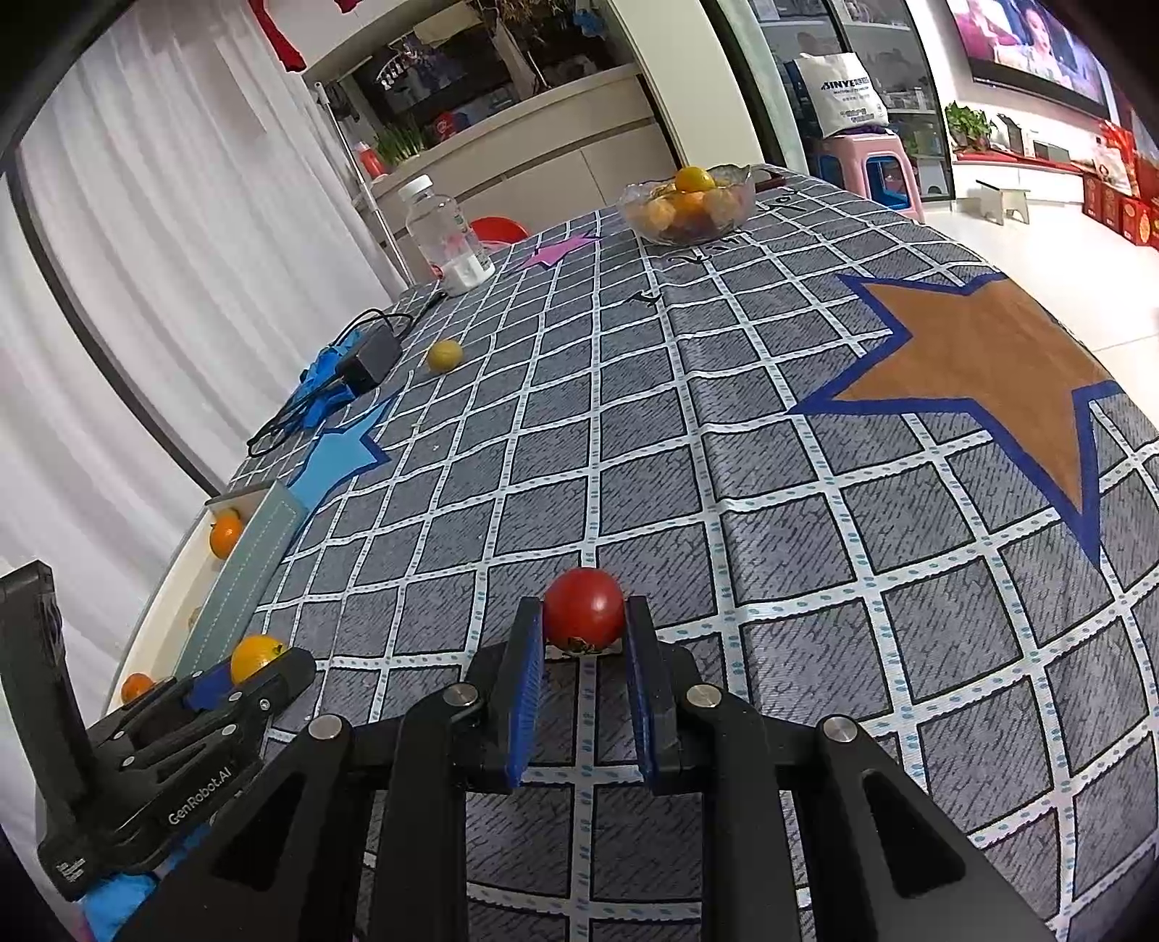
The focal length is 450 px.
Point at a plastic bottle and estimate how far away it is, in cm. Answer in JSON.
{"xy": [436, 224], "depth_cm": 43.2}
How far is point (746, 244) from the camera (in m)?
0.277
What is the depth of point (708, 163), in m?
1.103
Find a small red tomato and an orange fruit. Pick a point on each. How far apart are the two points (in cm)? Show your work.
Small red tomato: pixel (585, 600), depth ≈ 11.0 cm
Orange fruit: pixel (255, 652), depth ≈ 15.7 cm
Difference in the image plane ≈ 16.0 cm
Depth difference = 15.7 - 11.0 = 4.7 cm
Total distance = sqrt(difference in the image plane^2 + depth difference^2) = sqrt(16.0^2 + 4.7^2) = 16.7 cm
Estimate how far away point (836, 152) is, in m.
1.024
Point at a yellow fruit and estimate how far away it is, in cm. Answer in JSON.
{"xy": [689, 178], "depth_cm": 31.1}
